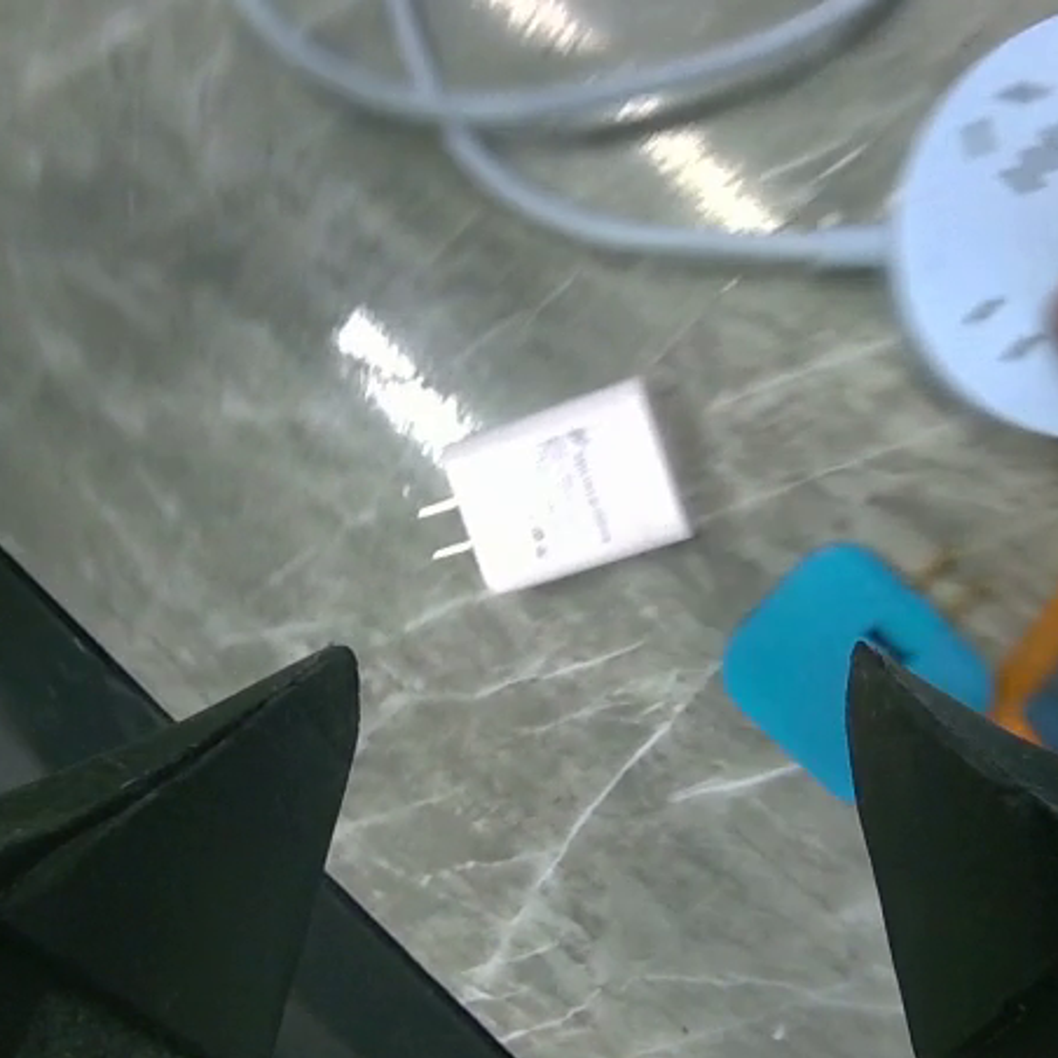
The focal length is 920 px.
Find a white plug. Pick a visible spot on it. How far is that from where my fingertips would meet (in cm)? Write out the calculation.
Where the fingertips would meet: pixel (595, 671), depth ~ 14.9 cm
White plug: pixel (565, 488), depth ~ 24.7 cm
Ahead = object depth - fingertip depth = 24.7 - 14.9 = 9.8 cm
Right of the fingertips ~ -1.1 cm
Down from the fingertips ~ -3.7 cm
Straight-line distance = sqrt(ahead**2 + right**2 + down**2) = sqrt(9.8**2 + (-1.1)**2 + (-3.7)**2) = 10.5 cm
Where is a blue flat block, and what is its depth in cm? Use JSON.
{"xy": [799, 649], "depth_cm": 25.4}
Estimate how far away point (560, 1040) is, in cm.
30.2
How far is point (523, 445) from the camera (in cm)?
24.7
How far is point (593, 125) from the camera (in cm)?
25.7
